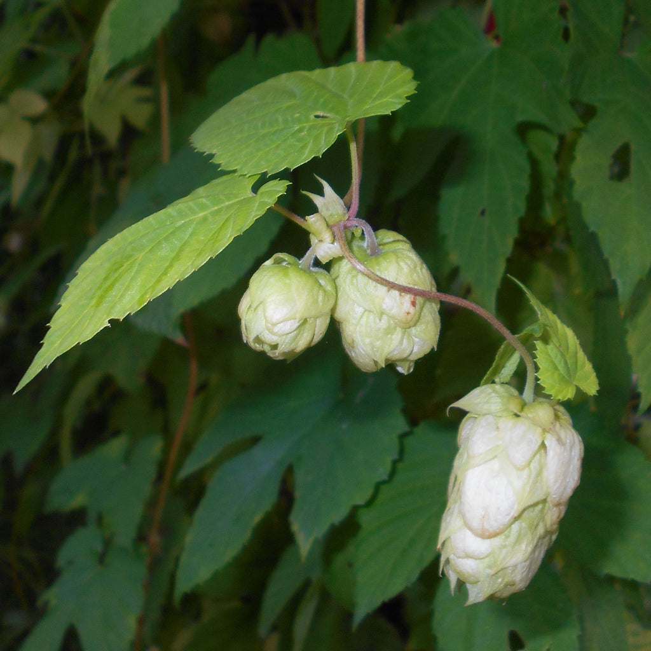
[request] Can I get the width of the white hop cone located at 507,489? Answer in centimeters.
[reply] 2
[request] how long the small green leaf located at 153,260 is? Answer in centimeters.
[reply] 7
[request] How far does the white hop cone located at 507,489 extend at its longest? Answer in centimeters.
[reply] 4
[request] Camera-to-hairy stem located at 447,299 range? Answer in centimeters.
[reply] 19
